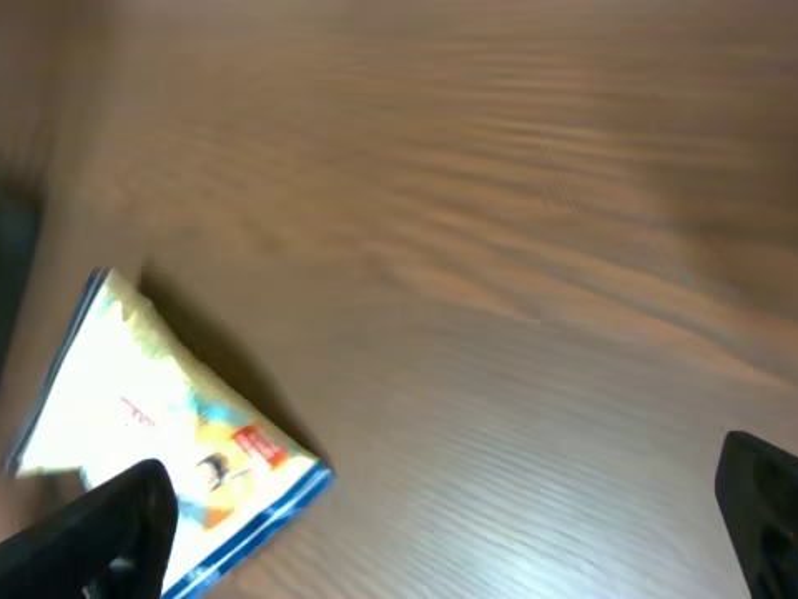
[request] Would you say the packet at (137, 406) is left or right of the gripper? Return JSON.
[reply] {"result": "left"}
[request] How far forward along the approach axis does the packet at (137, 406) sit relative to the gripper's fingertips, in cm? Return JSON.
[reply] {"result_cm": 18.3}
